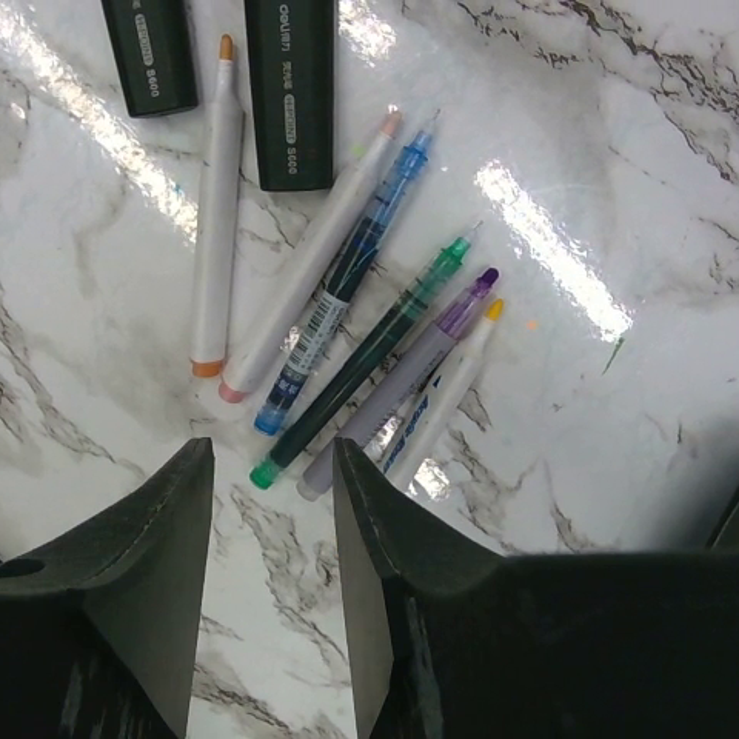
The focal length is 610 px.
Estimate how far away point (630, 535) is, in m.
0.220
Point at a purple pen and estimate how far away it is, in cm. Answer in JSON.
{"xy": [441, 334], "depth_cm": 20.1}
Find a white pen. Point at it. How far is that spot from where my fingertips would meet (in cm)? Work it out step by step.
Where the fingertips would meet: pixel (272, 452), depth ≈ 14.9 cm
White pen: pixel (225, 119), depth ≈ 19.2 cm
Ahead = object depth - fingertip depth = 19.2 - 14.9 = 4.3 cm
Right of the fingertips ≈ -1.7 cm
Down from the fingertips ≈ -10.1 cm
Distance = √(ahead² + right² + down²) = √(4.3² + (-1.7)² + (-10.1)²) = 11.1 cm
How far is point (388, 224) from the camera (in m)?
0.198
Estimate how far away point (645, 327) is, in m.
0.198
